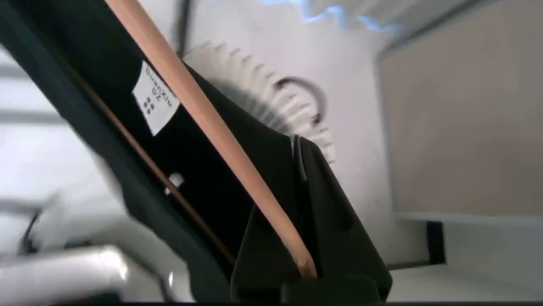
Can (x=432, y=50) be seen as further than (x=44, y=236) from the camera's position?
Yes

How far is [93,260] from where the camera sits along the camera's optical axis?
2.182ft

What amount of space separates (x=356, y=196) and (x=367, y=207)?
3.12 inches

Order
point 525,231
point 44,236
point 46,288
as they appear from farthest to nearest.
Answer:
1. point 525,231
2. point 44,236
3. point 46,288

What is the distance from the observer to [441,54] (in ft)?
3.703

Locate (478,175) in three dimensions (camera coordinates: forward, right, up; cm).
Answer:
(100.5, 77.5, -8.5)

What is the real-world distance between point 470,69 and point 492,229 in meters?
0.636

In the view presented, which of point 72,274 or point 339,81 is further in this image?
point 339,81

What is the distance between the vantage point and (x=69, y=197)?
2.833 ft

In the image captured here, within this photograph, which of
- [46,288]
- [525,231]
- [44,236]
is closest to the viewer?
[46,288]

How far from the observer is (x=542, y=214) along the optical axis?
85.3cm

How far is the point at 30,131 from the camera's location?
0.848 meters

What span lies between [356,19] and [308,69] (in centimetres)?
43.2

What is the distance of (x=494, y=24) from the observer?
0.963 m

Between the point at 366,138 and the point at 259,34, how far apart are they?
27.21 inches

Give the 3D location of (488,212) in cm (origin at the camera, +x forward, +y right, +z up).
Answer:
(97.7, 78.9, -21.4)

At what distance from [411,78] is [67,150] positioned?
1.383 metres

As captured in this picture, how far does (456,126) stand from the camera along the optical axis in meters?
1.077

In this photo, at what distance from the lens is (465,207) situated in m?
1.044

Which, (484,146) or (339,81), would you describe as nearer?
(484,146)

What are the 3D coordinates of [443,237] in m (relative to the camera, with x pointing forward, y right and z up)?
(1.292, 0.826, -0.402)

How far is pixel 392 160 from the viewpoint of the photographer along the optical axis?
133.4 cm

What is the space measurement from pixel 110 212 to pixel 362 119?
1.127 metres
